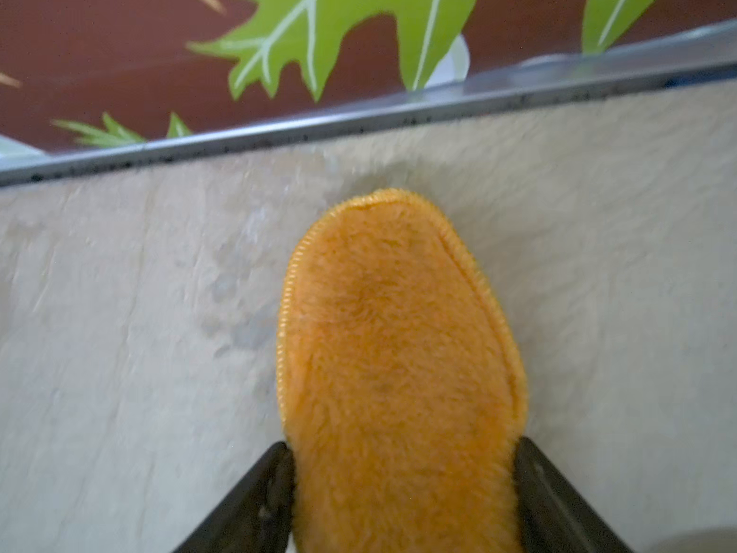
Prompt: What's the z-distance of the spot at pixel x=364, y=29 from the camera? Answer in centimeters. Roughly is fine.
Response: about 11 centimetres

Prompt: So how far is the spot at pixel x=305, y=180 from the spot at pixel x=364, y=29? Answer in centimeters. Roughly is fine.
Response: about 5 centimetres

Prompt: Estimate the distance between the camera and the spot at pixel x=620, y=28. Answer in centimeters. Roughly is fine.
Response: about 11 centimetres

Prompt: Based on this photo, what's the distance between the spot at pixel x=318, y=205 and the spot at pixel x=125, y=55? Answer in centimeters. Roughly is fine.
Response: about 8 centimetres

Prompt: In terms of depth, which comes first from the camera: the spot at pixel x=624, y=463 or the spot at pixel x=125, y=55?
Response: the spot at pixel x=624, y=463

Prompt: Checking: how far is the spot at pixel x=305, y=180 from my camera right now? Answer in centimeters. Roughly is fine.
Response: about 11 centimetres

